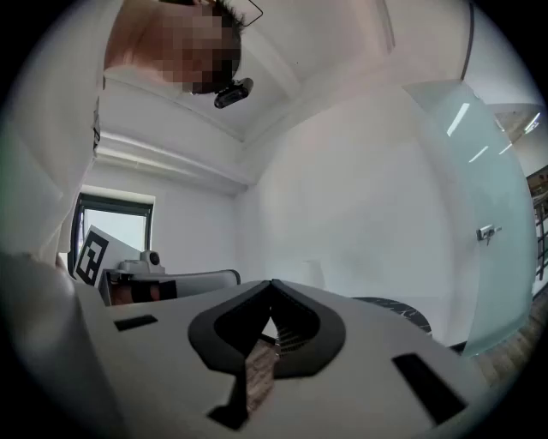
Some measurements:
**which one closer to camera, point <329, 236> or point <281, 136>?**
point <329, 236>

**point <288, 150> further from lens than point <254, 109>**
nope

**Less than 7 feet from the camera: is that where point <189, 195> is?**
yep

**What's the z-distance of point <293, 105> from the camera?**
approx. 5 feet

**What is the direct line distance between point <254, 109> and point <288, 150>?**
approx. 4 feet

